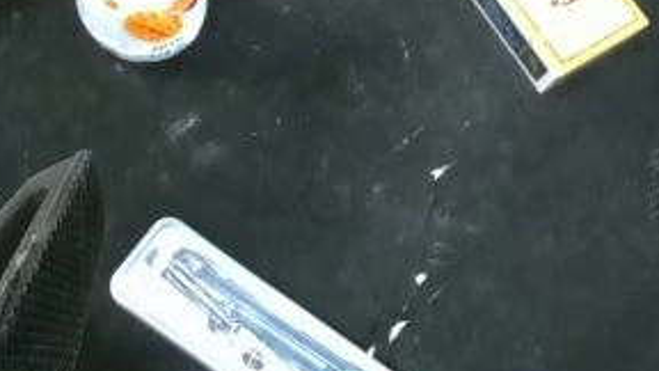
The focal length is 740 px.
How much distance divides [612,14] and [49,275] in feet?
1.020

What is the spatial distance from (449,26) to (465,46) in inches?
0.48

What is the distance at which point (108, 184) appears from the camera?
278 millimetres

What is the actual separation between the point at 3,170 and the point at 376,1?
0.573 feet

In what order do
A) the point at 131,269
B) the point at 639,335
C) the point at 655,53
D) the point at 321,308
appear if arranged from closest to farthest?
the point at 131,269
the point at 321,308
the point at 639,335
the point at 655,53

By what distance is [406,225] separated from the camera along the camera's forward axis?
0.988 ft

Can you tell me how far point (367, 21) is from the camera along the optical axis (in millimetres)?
331

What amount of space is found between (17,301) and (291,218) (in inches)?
8.05

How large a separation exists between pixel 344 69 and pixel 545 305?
13.0 centimetres

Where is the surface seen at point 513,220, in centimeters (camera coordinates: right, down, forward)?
(7.8, 1.5, 31.4)

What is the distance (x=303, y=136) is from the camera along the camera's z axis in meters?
0.304

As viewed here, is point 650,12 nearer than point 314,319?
No

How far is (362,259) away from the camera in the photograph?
0.292m

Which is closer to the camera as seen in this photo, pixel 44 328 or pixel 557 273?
pixel 44 328

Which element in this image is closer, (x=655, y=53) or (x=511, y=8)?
(x=511, y=8)

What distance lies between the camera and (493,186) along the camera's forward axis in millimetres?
318

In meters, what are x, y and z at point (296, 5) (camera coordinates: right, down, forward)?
(-0.015, -0.079, 0.325)

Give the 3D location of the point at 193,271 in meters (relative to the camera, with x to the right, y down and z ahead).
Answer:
(-0.049, 0.031, 0.264)

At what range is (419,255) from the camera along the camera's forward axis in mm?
298

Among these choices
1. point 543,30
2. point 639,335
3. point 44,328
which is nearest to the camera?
point 44,328

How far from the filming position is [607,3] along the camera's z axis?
345 millimetres

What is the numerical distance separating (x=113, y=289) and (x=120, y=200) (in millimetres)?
37

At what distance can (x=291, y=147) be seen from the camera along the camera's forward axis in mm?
301
